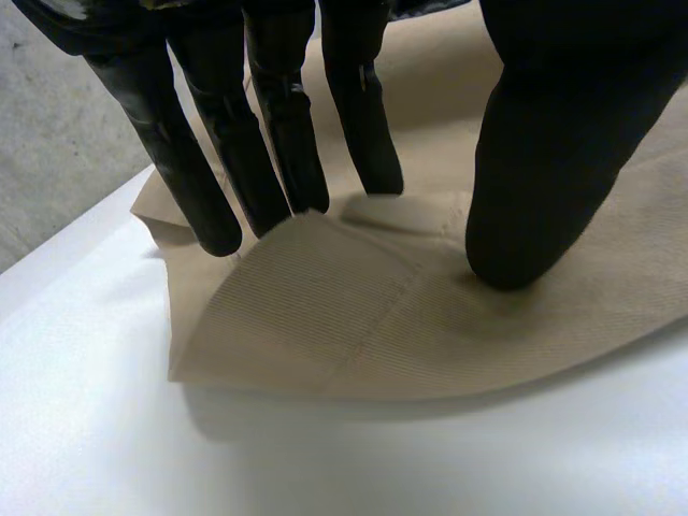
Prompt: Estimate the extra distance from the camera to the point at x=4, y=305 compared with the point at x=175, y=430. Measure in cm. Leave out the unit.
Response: 16.9

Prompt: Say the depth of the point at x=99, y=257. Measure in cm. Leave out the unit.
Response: 30.9

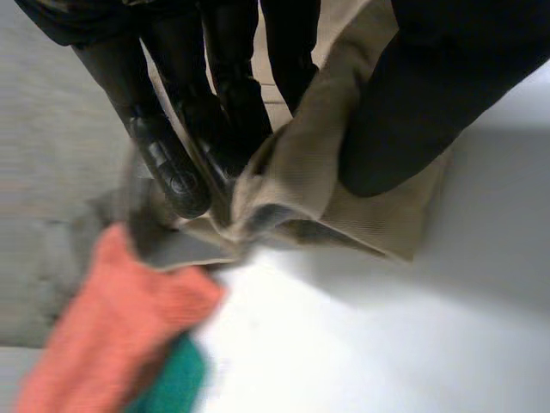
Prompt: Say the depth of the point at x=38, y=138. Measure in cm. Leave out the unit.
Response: 61.6

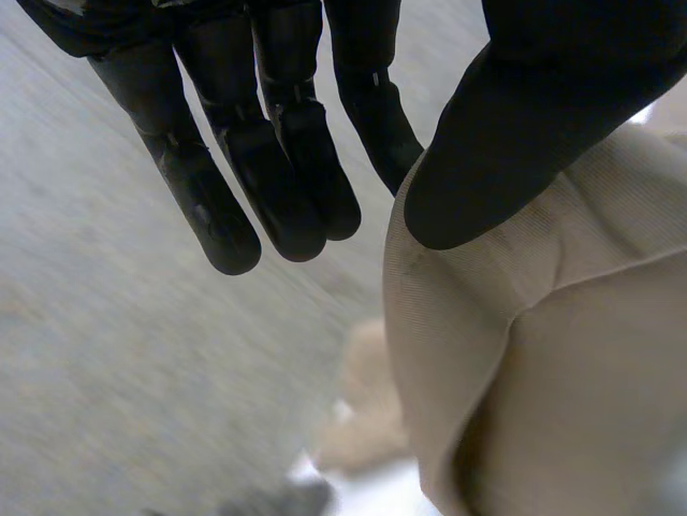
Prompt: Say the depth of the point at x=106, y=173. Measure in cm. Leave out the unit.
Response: 55.8

